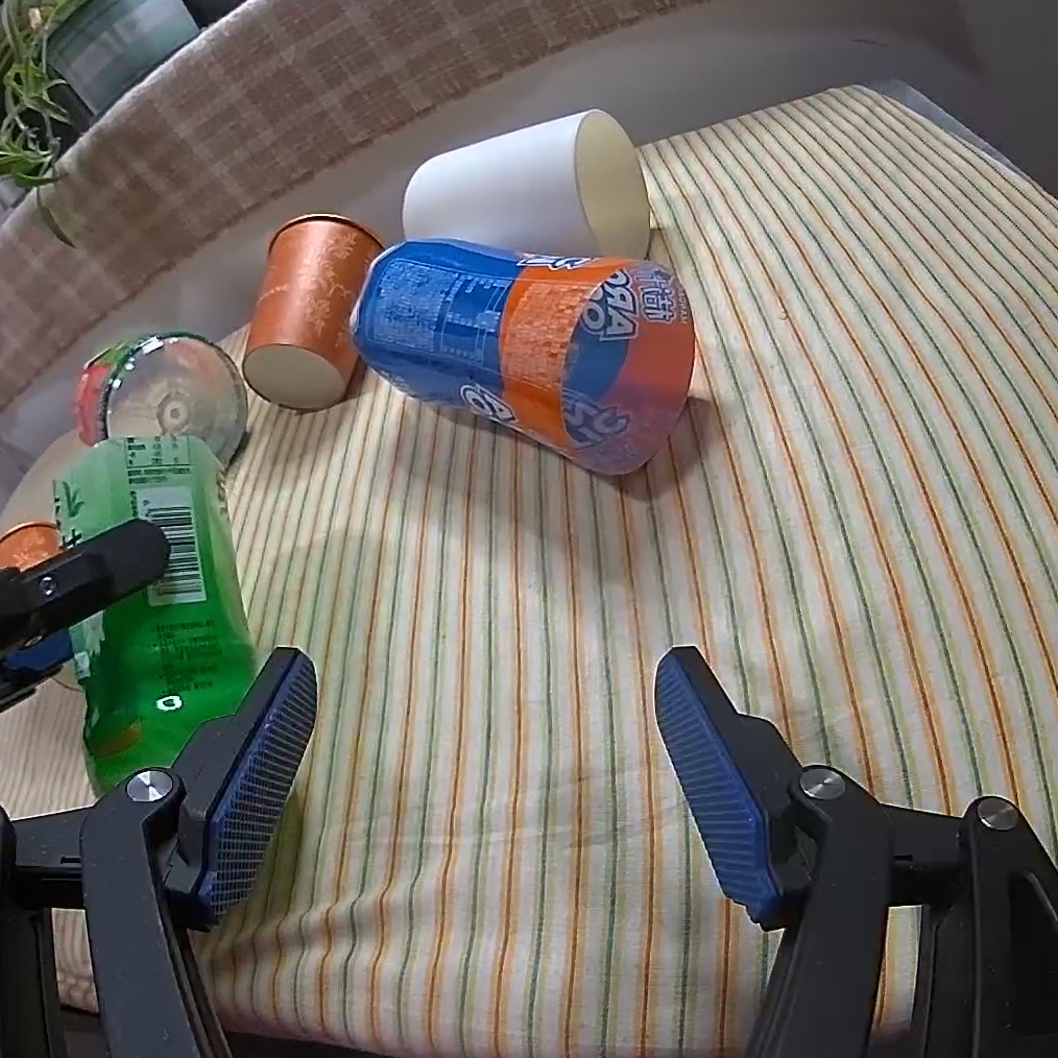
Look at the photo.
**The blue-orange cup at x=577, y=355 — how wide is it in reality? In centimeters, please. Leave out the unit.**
5

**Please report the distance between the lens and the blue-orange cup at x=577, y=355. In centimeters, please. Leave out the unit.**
16

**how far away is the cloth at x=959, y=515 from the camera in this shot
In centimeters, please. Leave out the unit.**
14

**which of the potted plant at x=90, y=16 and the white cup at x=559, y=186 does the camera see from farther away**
potted plant

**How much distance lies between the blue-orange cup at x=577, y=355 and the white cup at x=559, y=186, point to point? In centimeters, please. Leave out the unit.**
10

